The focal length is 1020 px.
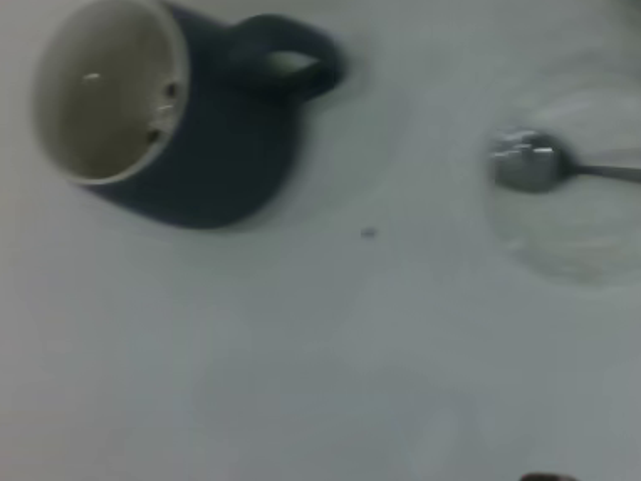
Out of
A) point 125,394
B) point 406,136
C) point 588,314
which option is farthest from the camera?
point 125,394

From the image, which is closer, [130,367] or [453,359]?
[453,359]

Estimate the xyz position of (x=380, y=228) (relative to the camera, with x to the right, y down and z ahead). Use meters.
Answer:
(0.026, -0.005, 0.441)

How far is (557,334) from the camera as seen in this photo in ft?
1.298

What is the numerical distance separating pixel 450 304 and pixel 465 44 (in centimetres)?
11.2

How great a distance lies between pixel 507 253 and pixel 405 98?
0.282ft

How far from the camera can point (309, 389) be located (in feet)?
1.458

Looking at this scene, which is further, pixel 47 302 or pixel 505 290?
pixel 47 302

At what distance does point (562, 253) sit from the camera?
1.313 ft

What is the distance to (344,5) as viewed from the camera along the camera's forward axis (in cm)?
46.9

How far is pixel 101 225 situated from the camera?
1.690 feet

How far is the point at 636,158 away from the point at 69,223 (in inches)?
11.13

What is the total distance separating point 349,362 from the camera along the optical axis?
0.437 metres

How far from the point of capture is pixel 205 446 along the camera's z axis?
46.5 cm

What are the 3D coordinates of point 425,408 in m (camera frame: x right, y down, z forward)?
(0.043, 0.069, 0.417)

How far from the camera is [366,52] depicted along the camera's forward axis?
0.460m

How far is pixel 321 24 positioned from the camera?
0.473 m

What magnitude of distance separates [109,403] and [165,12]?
194mm

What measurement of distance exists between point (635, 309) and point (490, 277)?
59 mm

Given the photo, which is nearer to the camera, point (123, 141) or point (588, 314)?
point (588, 314)

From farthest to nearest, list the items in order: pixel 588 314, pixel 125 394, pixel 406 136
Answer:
pixel 125 394, pixel 406 136, pixel 588 314

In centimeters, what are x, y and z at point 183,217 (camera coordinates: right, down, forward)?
(-5.7, -1.0, 43.1)
